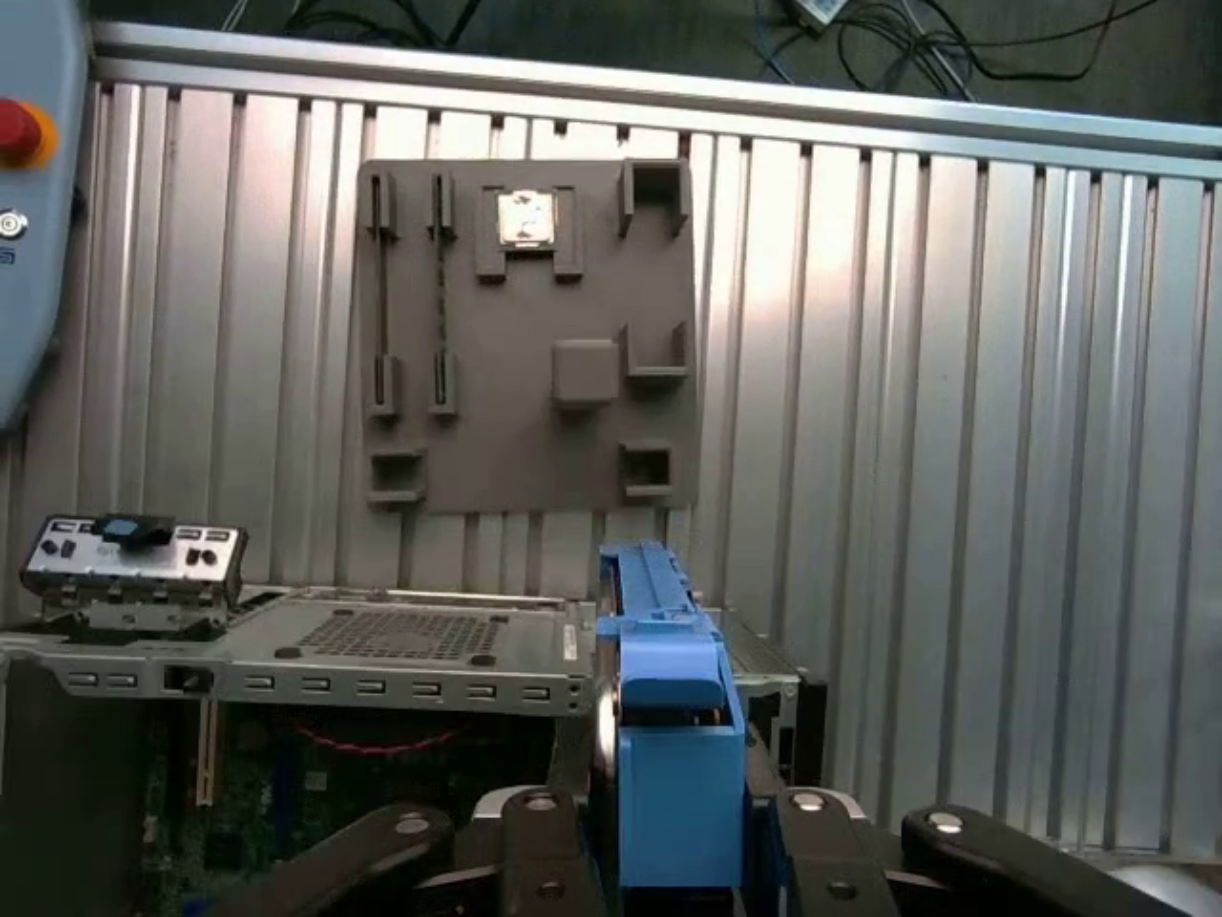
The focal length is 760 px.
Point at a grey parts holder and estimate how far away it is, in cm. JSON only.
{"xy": [527, 295], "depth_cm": 47.0}
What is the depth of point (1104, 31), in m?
1.350
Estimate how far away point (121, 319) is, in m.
0.459
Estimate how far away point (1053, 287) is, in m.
0.498
